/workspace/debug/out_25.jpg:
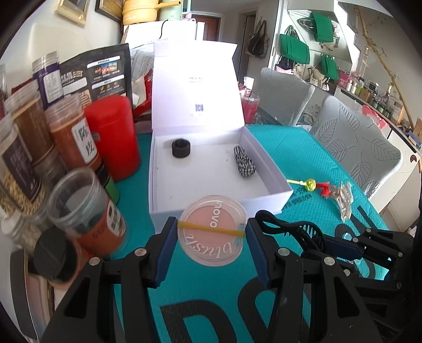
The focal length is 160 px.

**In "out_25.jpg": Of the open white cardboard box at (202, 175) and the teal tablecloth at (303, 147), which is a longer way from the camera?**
teal tablecloth

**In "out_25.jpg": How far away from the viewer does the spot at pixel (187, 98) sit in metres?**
0.350

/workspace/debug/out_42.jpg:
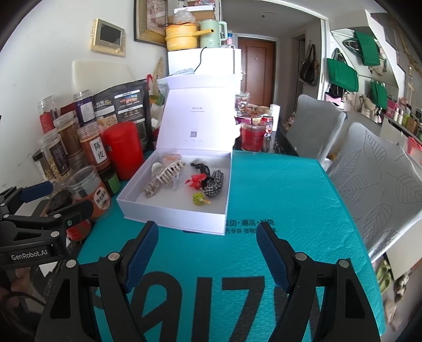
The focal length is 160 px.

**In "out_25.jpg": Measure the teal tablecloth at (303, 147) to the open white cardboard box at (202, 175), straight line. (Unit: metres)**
0.351

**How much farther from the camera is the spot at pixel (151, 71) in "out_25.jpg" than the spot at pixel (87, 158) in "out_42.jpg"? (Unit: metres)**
0.068

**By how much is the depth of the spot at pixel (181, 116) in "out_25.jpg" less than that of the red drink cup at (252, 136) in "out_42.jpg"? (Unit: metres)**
0.161

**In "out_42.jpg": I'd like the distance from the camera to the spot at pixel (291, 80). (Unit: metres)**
2.372

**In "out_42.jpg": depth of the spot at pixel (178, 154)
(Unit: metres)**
0.462

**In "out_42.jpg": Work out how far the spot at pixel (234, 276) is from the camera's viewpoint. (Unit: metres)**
0.228

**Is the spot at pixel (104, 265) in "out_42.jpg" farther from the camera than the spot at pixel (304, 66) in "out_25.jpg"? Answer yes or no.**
no

